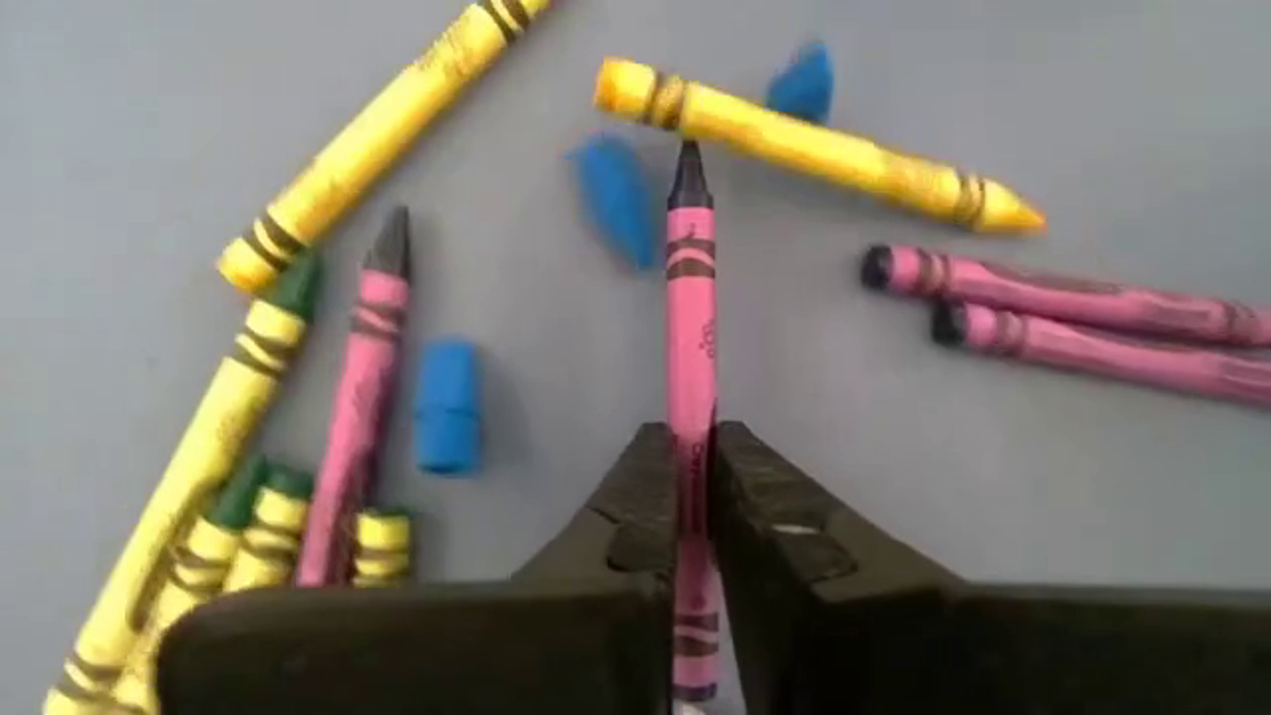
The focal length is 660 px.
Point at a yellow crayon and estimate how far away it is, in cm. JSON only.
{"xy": [656, 98], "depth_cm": 11.4}
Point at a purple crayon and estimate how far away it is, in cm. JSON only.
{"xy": [910, 271], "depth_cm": 12.0}
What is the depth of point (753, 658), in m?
0.083
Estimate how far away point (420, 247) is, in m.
0.124
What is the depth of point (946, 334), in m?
0.124
